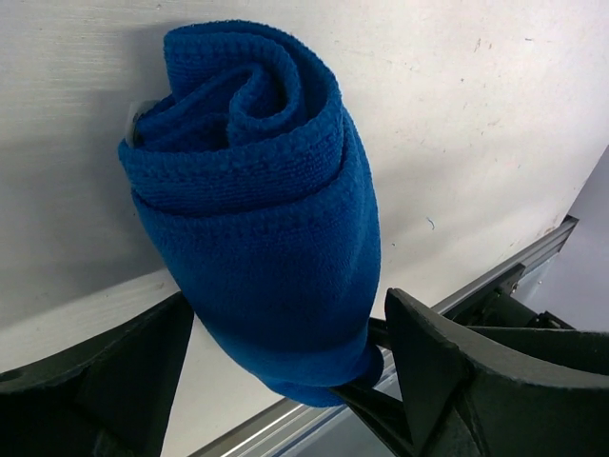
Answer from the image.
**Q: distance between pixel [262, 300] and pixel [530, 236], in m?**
0.537 meters

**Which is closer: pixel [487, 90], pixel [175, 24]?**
pixel [175, 24]

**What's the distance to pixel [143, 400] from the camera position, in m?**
0.099 meters

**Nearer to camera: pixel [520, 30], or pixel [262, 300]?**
pixel [262, 300]

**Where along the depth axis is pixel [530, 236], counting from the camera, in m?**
0.534 meters

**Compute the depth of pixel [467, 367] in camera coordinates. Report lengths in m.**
0.075 meters

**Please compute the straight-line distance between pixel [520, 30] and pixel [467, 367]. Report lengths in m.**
0.252 meters

